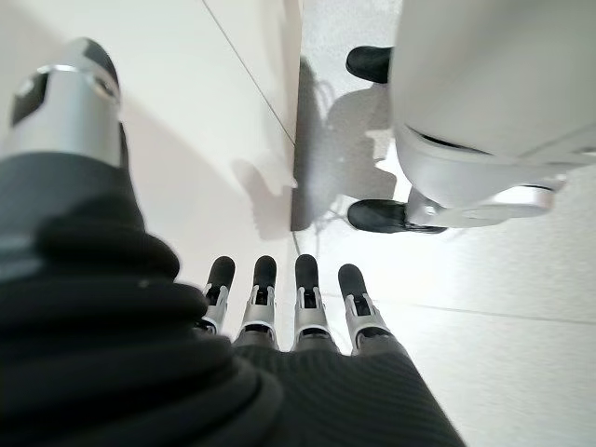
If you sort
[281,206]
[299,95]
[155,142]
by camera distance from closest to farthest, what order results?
[155,142], [281,206], [299,95]

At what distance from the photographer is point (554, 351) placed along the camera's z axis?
20.89 inches

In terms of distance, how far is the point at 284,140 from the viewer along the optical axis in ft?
1.63

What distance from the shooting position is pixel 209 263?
26.5 cm

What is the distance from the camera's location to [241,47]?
1.020 ft

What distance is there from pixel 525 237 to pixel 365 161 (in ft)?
1.04

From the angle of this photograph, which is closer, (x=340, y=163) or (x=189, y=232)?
(x=189, y=232)

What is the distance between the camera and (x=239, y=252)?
0.33 meters

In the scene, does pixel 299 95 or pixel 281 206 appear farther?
pixel 299 95

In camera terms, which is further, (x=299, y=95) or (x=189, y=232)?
(x=299, y=95)

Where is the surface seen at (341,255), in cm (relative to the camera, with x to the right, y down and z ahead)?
(12.8, 9.9, 60.0)

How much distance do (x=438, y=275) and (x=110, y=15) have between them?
61.7 cm

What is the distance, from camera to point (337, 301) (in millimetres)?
593

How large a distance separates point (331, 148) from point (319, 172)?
0.186 feet

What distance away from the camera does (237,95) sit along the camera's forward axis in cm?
30.2

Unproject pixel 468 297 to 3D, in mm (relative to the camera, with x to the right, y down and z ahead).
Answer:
(355, 168, 561)

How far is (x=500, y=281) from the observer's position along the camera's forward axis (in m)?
0.56

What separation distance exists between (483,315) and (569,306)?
5.53 inches

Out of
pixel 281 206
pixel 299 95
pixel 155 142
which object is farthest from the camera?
pixel 299 95

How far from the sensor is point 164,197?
7.76 inches

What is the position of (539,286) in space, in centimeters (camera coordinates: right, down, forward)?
(47.0, 14.2, 54.5)

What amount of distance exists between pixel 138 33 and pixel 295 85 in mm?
417

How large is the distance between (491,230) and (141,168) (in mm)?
621
